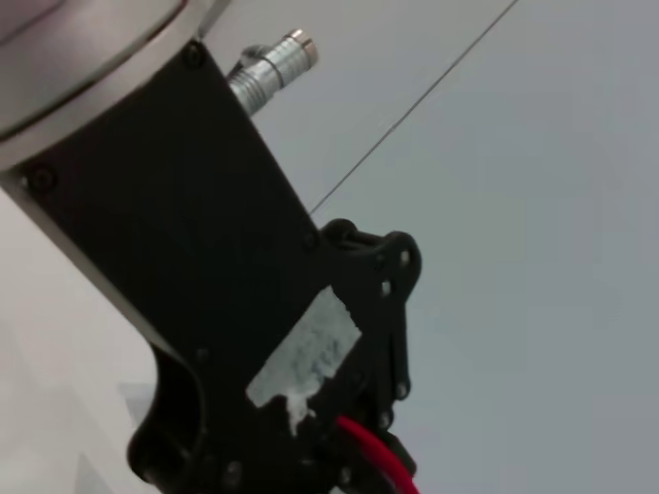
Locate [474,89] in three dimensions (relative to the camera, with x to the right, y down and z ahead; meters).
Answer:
(0.099, -0.115, 0.452)

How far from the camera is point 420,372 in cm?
42.9

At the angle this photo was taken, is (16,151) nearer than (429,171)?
Yes

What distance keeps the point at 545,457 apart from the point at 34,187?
33.0cm

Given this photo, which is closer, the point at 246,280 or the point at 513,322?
the point at 246,280

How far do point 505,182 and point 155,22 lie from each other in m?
0.346

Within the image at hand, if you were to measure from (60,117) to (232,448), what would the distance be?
8.4 centimetres

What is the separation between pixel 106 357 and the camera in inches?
15.63

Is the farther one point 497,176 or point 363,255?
point 497,176

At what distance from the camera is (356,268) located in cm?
16.1

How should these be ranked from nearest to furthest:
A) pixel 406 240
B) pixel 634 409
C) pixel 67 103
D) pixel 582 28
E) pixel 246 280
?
1. pixel 67 103
2. pixel 246 280
3. pixel 406 240
4. pixel 634 409
5. pixel 582 28

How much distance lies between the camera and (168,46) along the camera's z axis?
0.102m

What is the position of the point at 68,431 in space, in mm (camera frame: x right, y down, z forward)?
(-155, 106, 365)

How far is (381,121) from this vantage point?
50.8 cm

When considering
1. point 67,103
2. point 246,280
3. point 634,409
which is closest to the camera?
point 67,103

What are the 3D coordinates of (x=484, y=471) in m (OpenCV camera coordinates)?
(0.090, 0.135, 0.380)

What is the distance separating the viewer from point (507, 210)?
0.411m

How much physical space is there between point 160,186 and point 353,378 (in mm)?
77

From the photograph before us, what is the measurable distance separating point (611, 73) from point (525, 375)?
19.1 centimetres

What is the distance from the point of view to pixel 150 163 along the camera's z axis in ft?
0.384

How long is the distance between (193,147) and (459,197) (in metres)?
0.338

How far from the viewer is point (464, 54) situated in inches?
18.35

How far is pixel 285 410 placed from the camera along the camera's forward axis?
15.3 centimetres
